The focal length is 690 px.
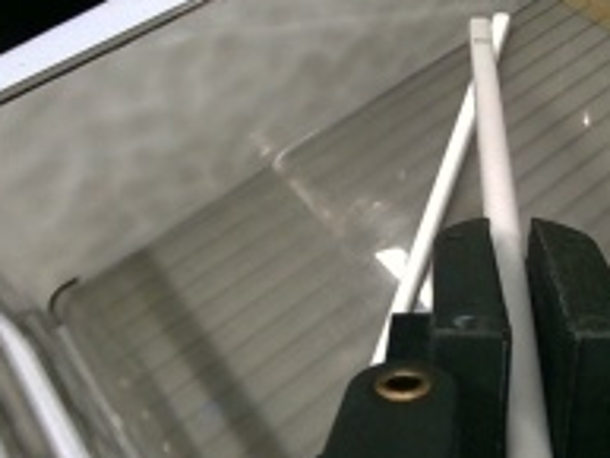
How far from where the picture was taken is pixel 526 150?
24.5 cm

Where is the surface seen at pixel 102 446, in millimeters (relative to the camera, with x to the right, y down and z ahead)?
(-53, 59, 199)

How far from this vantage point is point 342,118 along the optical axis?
271mm

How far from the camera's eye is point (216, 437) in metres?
0.212

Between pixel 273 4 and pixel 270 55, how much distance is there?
1.8 cm

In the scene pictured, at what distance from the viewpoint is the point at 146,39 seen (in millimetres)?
209

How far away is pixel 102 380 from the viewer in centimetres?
23.1

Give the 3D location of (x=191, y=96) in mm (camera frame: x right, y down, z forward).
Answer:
(-35, -42, 229)

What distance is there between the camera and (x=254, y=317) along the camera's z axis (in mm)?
231

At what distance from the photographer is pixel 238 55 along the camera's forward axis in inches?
9.03

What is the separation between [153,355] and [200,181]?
62mm

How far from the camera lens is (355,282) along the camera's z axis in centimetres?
23.0

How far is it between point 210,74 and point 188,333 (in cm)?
8.4

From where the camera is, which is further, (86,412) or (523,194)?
(523,194)

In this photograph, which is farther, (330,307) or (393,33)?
(393,33)

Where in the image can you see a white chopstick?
(497, 162)

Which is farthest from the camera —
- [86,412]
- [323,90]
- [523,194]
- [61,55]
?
[61,55]

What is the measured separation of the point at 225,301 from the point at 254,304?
10mm
